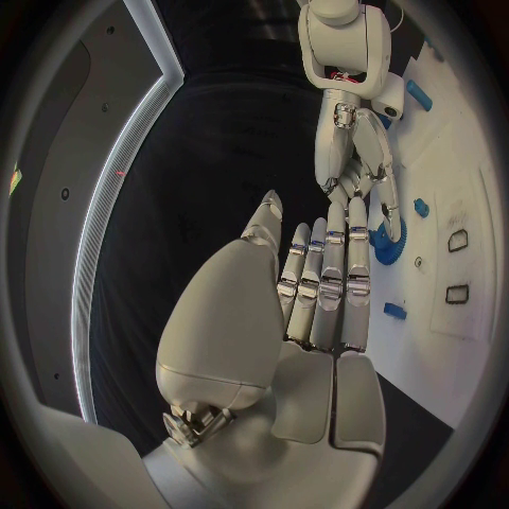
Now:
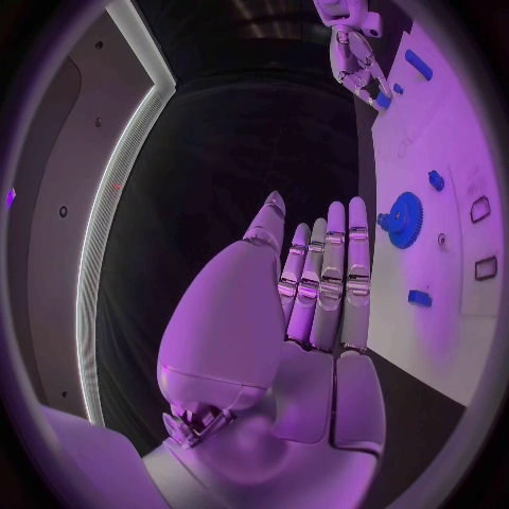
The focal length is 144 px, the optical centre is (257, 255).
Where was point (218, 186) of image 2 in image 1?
[220, 183]
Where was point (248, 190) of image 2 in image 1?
[249, 190]
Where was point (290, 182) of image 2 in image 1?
[289, 187]
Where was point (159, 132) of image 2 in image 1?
[164, 122]
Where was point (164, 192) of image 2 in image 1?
[167, 183]
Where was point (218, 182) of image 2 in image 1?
[220, 179]
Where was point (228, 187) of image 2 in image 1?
[229, 185]
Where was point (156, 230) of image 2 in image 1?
[156, 220]
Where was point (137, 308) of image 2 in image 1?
[133, 294]
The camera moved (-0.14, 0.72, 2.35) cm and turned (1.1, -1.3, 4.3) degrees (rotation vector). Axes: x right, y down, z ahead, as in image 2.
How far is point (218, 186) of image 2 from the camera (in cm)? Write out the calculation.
Match in image 1: (220, 183)
Lens distortion: too large to triangulate
Estimated depth ~ 61.8 cm
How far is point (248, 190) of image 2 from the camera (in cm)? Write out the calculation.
Match in image 1: (249, 190)
Lens distortion: too large to triangulate
Estimated depth ~ 58.4 cm
